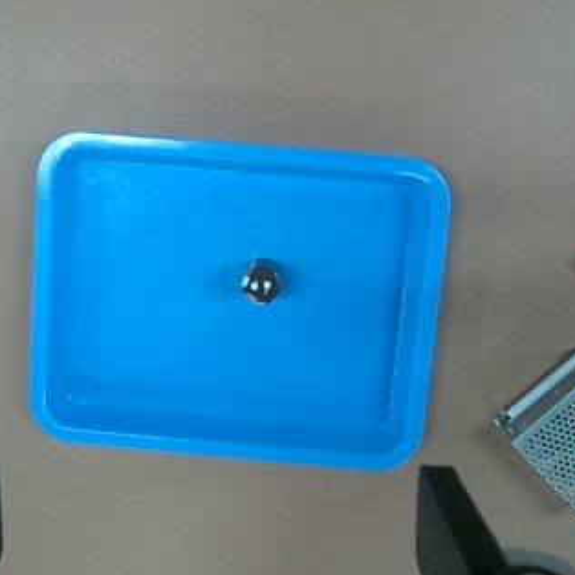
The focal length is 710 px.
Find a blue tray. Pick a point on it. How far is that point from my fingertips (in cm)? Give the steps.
Where the fingertips would meet: at (208, 505), depth ≈ 16.4 cm
Blue tray: at (83, 394), depth ≈ 62.7 cm
Ahead = object depth - fingertip depth = 62.7 - 16.4 = 46.3 cm
Right of the fingertips ≈ -14.0 cm
Down from the fingertips ≈ 7.7 cm
Distance = sqrt(ahead^2 + right^2 + down^2) = sqrt(46.3^2 + (-14.0)^2 + 7.7^2) = 49.0 cm
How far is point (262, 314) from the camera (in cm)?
61.4
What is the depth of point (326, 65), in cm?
58.3
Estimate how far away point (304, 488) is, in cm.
63.6
